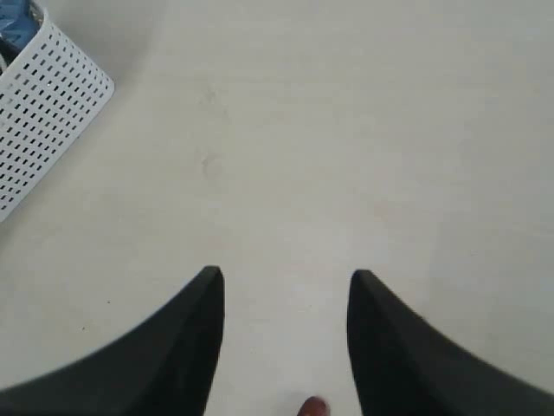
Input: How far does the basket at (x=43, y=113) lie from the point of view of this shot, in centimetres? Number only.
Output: 36.1
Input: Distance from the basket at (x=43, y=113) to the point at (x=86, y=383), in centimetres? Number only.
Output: 35.7
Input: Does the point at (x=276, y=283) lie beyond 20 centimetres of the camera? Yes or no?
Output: Yes
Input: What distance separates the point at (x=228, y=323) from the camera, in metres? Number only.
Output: 0.287
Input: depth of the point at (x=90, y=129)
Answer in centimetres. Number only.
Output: 39.5
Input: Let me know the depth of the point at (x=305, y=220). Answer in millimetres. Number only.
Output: 293
